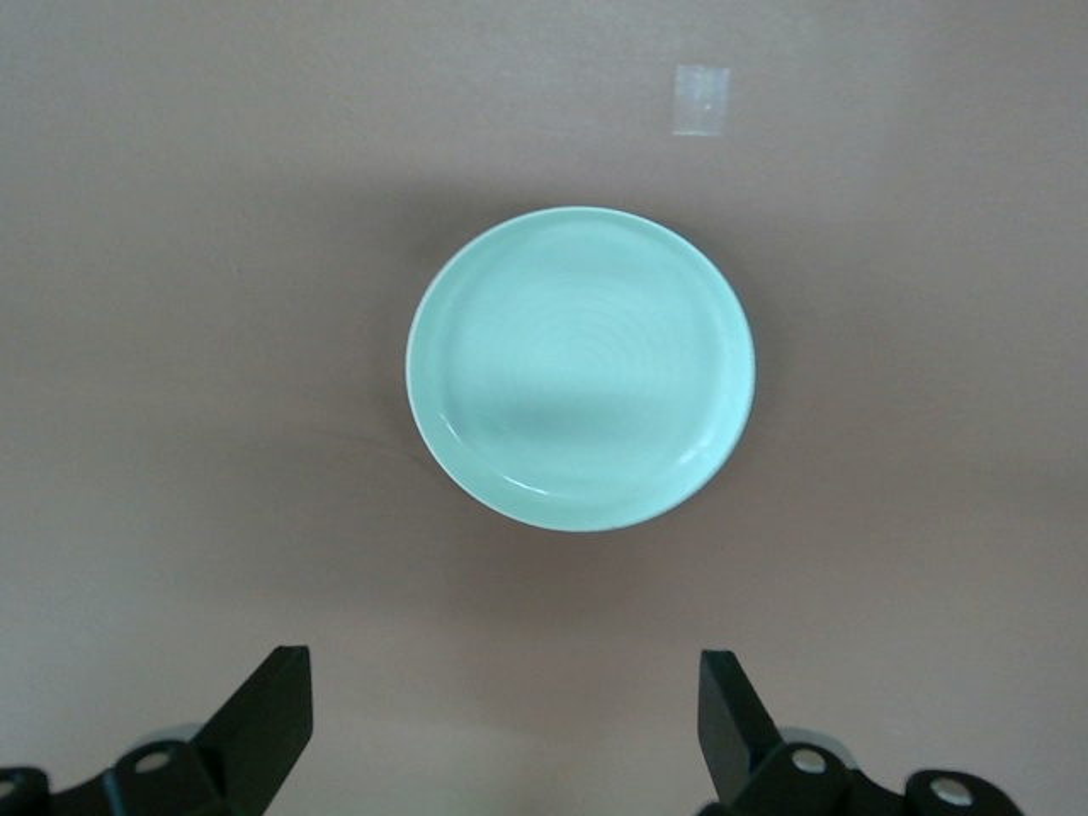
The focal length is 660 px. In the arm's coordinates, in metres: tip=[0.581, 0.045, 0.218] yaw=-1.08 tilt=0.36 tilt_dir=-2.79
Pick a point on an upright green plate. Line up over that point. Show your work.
Upright green plate: pixel (580, 368)
Spot straight below the gripper: (548, 356)
Error right in the image ≈ 0.018 m
Error up in the image ≈ -0.007 m
Image right, in the arm's axes = (cos(yaw), sin(yaw)) = (cos(-1.08), sin(-1.08)) = (0.471, -0.882)
Image up, in the arm's axes = (-sin(yaw), cos(yaw)) = (0.882, 0.471)
Move = error right * image right + error up * image up = 0.018 * (0.471, -0.882) + (-0.007) * (0.882, 0.471) = (0.002, -0.019) m
New position = tip + move = (0.581, 0.045) + (0.002, -0.019) = (0.583, 0.026) m
Distance to move = sqrt(0.002^2 + (-0.019)^2) = 0.019 m
Lined up before the move (within 0.02 m)? 0.019 < 0.02, so yes
